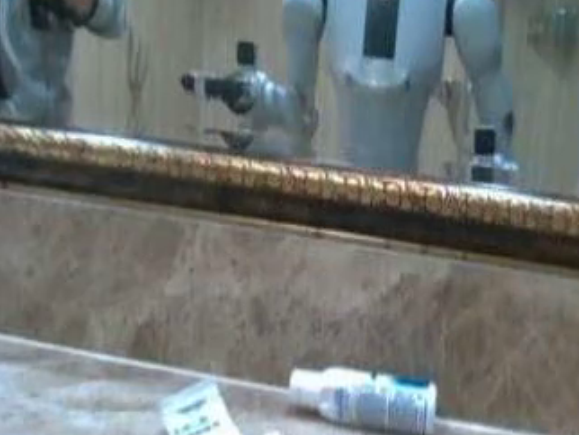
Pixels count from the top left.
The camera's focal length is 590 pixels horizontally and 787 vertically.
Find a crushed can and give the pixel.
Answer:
I can't tell, because I don't see any crushed can.
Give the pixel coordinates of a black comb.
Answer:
I don't see any black comb in this image.
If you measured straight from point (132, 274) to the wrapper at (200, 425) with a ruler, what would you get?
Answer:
0.18m
